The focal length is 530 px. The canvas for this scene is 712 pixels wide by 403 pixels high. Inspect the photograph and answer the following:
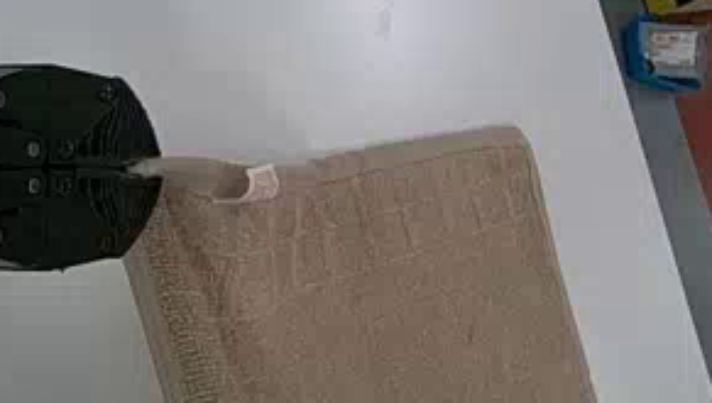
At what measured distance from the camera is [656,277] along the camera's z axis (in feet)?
1.501

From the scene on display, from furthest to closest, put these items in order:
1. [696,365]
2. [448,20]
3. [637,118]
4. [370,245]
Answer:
[637,118] → [696,365] → [448,20] → [370,245]

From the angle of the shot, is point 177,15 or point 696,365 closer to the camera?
point 177,15

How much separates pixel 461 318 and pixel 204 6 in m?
0.258

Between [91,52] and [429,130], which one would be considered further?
[429,130]

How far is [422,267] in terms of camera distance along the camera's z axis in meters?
0.351

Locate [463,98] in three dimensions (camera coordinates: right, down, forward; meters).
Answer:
(0.079, -0.076, 0.389)

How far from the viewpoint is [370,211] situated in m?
0.338

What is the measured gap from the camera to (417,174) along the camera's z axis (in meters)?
0.359

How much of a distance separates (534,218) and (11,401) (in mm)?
342

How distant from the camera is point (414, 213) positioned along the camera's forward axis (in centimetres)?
35.5

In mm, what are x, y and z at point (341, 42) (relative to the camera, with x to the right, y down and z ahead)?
(-10, -107, 349)

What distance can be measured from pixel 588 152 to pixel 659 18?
1940 mm

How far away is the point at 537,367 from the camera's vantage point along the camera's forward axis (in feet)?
1.257

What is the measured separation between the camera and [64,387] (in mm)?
254

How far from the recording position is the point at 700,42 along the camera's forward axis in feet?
5.883

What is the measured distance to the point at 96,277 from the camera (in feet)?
0.874

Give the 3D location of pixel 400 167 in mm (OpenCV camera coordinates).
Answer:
(29, -23, 352)

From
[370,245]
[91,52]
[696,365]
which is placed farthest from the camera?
[696,365]

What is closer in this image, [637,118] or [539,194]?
[539,194]

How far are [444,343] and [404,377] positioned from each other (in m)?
0.035

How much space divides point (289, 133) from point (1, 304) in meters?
0.175

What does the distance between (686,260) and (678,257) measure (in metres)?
0.041
